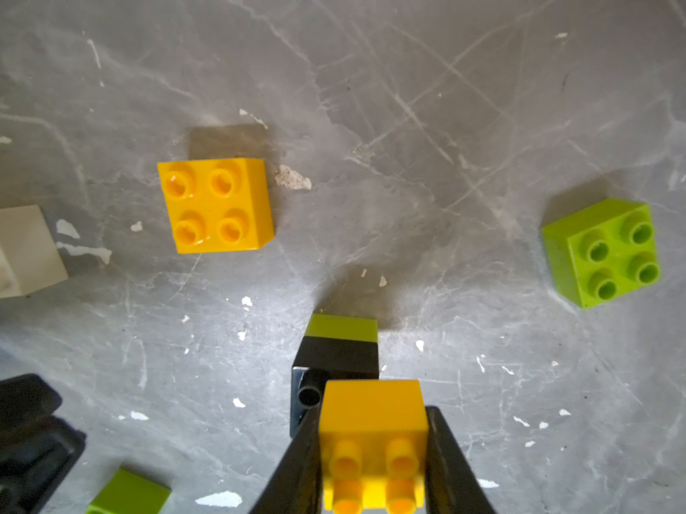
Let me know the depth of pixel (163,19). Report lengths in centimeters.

It's 11.1 centimeters away.

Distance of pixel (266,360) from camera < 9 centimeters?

No.

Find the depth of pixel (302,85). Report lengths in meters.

0.113 meters or so.

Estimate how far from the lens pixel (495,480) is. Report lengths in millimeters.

Pixel (495,480) sits about 159 millimeters away.

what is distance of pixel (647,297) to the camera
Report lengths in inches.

Looks like 4.9 inches.

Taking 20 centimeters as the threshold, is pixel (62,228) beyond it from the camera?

No.

